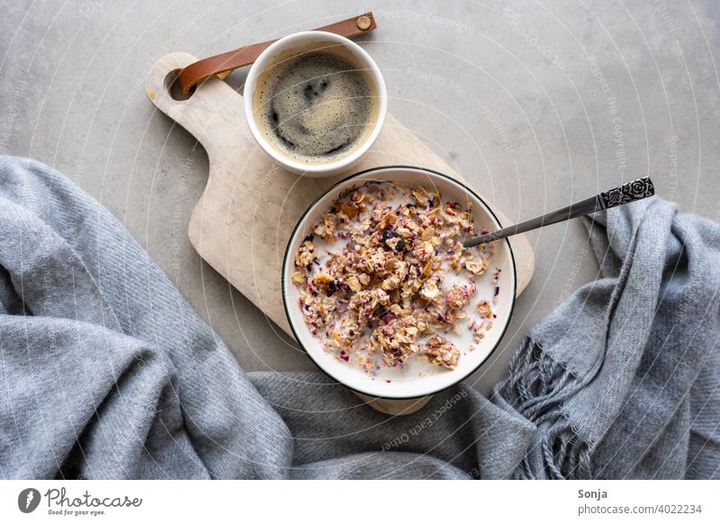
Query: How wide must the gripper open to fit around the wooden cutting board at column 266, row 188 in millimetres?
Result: Best guess: 154 mm.
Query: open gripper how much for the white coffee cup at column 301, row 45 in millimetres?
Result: Looks like 90 mm.
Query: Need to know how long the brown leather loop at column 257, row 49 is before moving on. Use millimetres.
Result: 138 mm.
